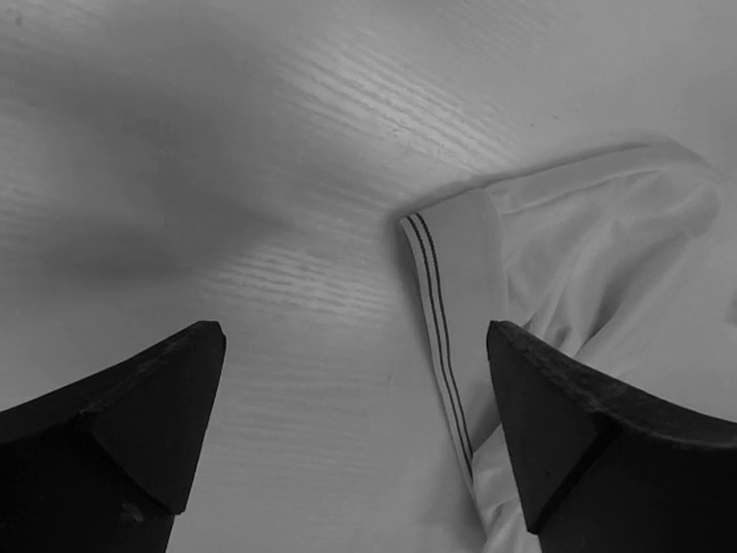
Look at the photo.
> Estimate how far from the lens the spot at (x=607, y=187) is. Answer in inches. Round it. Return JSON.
{"answer_in": 9}
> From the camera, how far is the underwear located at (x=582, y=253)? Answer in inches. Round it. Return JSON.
{"answer_in": 9}
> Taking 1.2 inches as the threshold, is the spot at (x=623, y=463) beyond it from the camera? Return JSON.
{"answer": true}
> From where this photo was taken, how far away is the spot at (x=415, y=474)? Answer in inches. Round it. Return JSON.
{"answer_in": 10}
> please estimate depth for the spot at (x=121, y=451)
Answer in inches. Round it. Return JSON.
{"answer_in": 4}
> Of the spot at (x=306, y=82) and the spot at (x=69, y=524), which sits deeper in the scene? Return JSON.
{"answer": "spot at (x=306, y=82)"}
